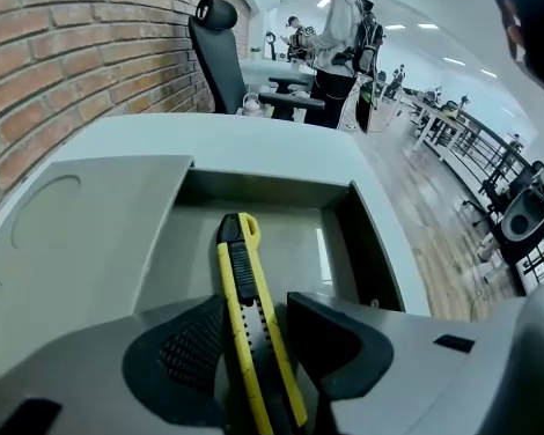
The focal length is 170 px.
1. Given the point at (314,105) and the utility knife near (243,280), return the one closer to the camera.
utility knife near (243,280)
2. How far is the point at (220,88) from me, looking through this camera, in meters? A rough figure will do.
0.59
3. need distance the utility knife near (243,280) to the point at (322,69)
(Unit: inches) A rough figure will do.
50
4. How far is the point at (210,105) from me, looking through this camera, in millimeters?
987
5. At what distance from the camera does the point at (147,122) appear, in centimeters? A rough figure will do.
27
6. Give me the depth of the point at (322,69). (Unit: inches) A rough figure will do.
34
